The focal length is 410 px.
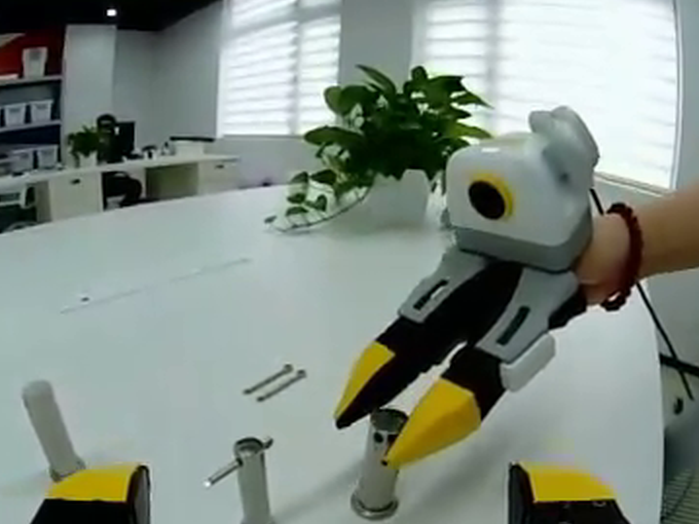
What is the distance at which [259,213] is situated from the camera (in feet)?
3.153

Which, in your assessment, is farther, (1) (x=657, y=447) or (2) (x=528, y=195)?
(1) (x=657, y=447)

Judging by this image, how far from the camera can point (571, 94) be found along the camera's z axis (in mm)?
1990

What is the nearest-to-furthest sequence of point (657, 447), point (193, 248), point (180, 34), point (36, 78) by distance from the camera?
1. point (657, 447)
2. point (193, 248)
3. point (36, 78)
4. point (180, 34)

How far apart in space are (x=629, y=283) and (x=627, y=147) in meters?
2.227

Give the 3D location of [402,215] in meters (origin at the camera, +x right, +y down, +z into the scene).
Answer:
(0.117, -0.104, 0.904)

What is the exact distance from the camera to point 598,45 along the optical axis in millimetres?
1797

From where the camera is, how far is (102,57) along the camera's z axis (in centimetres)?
422.4

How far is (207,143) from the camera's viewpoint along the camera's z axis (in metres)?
3.866

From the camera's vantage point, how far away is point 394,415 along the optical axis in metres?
0.186

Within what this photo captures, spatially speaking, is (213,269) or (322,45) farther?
(322,45)

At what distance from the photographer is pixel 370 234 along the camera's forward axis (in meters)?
0.825

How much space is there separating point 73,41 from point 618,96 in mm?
5753

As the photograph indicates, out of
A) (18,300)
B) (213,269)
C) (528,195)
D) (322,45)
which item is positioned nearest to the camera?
(528,195)

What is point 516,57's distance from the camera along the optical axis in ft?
7.053

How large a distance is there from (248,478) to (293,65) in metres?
3.781

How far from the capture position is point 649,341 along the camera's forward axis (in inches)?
16.53

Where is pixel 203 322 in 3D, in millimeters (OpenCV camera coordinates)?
(-151, 62, 404)

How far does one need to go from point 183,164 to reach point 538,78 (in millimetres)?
2843

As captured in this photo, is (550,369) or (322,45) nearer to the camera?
(550,369)

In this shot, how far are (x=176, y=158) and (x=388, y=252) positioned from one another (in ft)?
10.020

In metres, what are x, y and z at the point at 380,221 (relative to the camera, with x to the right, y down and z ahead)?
(0.069, -0.091, 0.907)

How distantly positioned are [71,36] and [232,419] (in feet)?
19.167
